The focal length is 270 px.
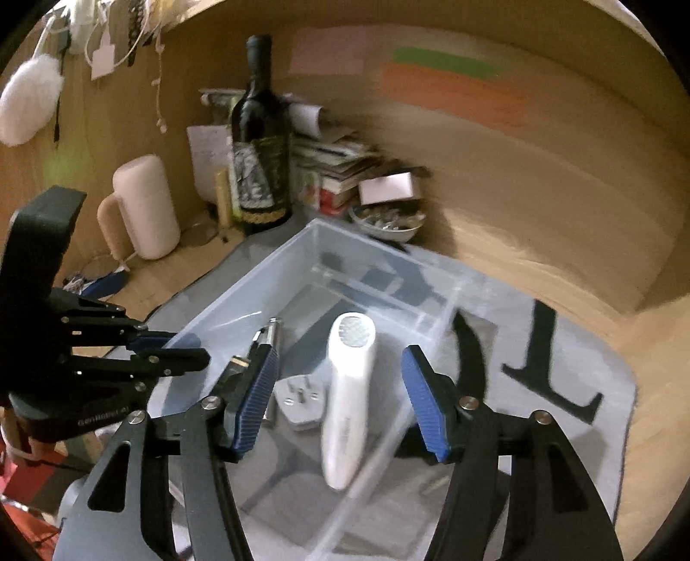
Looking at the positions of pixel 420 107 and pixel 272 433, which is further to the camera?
pixel 420 107

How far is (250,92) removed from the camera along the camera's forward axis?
0.235m

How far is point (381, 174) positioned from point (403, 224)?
0.238 feet

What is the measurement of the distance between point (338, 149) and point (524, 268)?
1.075 ft

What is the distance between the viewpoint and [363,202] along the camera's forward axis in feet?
1.173

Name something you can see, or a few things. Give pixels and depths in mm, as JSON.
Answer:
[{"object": "adapter", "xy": [300, 401], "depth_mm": 182}]

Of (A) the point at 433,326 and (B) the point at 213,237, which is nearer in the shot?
(A) the point at 433,326

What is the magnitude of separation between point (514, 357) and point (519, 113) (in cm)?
30.6

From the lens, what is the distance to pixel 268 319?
263mm

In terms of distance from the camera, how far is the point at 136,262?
339 mm

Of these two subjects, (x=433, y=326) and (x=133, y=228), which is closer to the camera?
(x=433, y=326)

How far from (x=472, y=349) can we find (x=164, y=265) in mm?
427

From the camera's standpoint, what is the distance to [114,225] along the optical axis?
26.3cm

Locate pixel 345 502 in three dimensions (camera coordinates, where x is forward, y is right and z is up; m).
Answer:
(0.151, 0.006, -0.162)

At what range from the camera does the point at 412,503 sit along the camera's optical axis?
150 mm

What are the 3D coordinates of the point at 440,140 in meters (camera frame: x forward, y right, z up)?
(0.319, 0.145, 0.207)

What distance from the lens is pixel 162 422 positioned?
66mm

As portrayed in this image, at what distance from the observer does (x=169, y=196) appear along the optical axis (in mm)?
322
